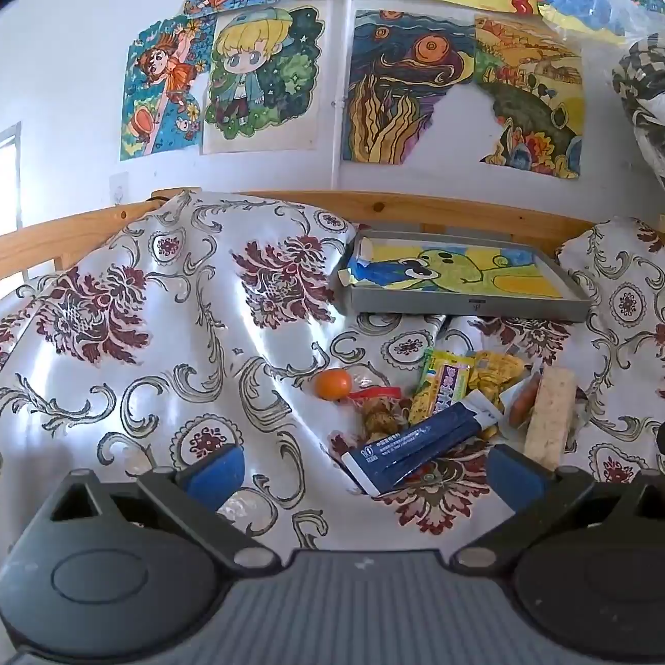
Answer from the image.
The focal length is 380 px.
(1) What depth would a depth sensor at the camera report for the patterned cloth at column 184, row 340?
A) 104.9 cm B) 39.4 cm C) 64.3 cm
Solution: B
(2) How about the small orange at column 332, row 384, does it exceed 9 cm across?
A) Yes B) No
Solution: B
